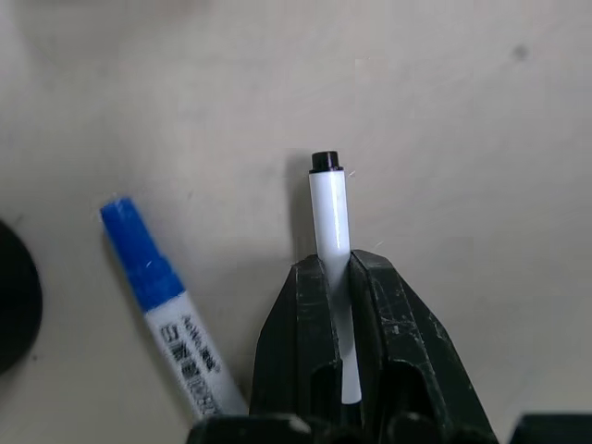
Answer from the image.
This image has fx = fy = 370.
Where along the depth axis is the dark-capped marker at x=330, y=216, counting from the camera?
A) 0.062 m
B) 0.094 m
B)
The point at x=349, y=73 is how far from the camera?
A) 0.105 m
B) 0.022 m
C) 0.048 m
A)
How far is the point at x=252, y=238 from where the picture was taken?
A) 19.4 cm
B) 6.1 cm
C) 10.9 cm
C)
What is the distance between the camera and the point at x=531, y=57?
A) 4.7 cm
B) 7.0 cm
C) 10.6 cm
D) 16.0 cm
C)
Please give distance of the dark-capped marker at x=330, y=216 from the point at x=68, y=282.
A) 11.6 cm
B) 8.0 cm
B)
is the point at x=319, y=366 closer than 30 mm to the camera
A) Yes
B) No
B)
